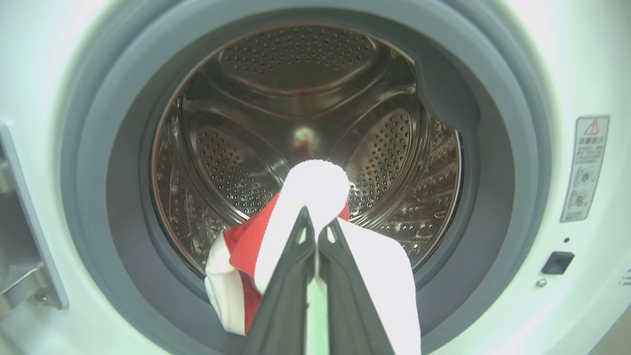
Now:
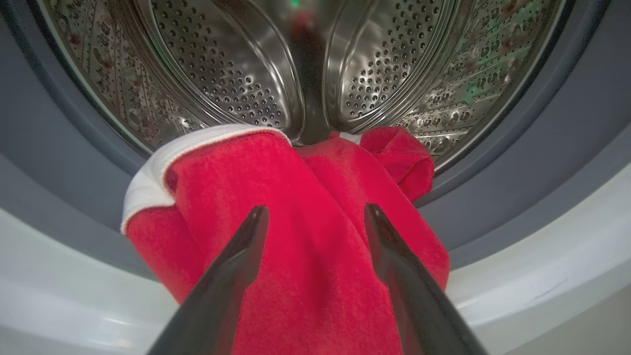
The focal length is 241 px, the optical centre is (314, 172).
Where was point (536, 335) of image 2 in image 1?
out of view
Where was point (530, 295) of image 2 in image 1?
out of view
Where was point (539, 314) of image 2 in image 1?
out of view
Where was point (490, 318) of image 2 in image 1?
out of view
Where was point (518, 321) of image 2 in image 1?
out of view
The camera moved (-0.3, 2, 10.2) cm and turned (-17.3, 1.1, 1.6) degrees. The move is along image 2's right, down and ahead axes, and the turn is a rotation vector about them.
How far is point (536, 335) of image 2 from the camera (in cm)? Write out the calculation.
In image 1: out of view, so can't triangulate
Depth: about 16.6 cm
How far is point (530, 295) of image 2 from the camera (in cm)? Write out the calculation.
In image 1: out of view, so can't triangulate
Depth: about 15.5 cm
